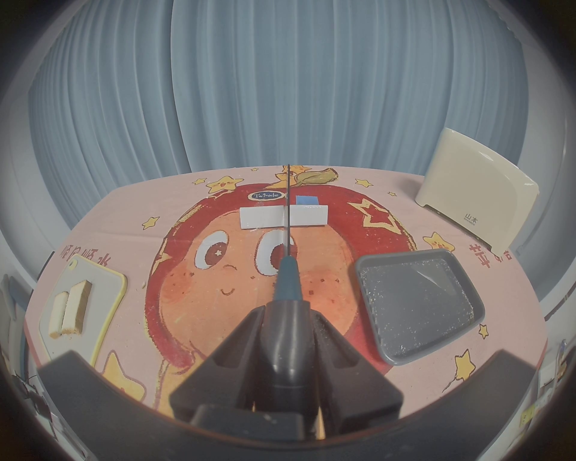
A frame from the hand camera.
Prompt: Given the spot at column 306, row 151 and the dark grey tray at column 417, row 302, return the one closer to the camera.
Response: the dark grey tray at column 417, row 302

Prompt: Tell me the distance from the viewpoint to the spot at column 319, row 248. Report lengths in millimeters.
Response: 182 millimeters

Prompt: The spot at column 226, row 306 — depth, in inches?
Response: 5.1 inches

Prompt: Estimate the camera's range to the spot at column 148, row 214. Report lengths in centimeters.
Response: 24.3 centimeters

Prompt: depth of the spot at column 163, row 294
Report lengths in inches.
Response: 5.2 inches

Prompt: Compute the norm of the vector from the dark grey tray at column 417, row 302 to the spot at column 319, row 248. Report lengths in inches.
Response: 4.9 inches

